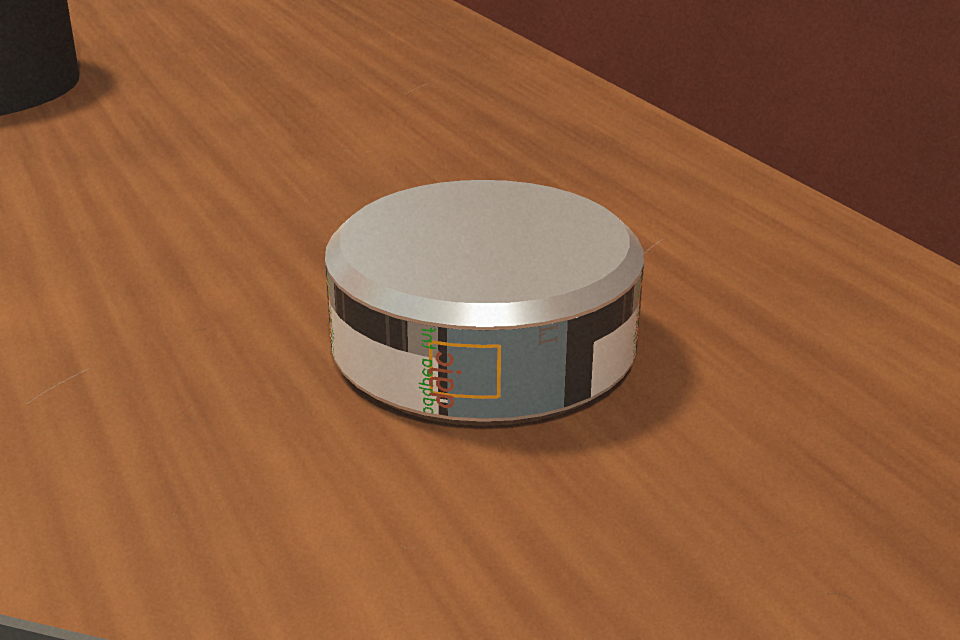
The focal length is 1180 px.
The camera's distance to the can @ (484, 301) comes out to 28.3 centimeters.
Looking at the point at (230, 199) and the point at (78, 36), what sits nearer the lens is the point at (230, 199).
The estimated depth of the point at (309, 77) from the camera is 54.8 centimeters.
From where the picture was taken, the point at (393, 269) is about 29.7 centimeters away.
From the lens, the point at (349, 368) is about 30.7 centimeters away.
The distance from the camera to the point at (507, 289) is 28.8 centimeters.
